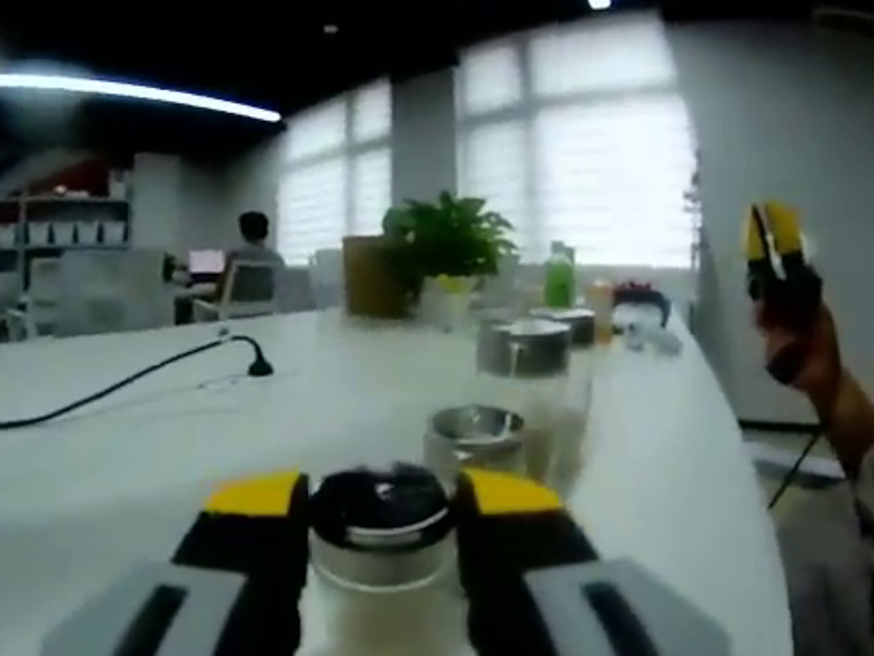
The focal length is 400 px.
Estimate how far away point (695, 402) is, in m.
0.369
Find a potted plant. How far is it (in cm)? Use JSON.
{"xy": [448, 241], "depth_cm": 106.3}
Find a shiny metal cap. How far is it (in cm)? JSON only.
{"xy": [530, 347], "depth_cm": 20.3}
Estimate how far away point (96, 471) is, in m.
0.235
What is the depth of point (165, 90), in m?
2.824
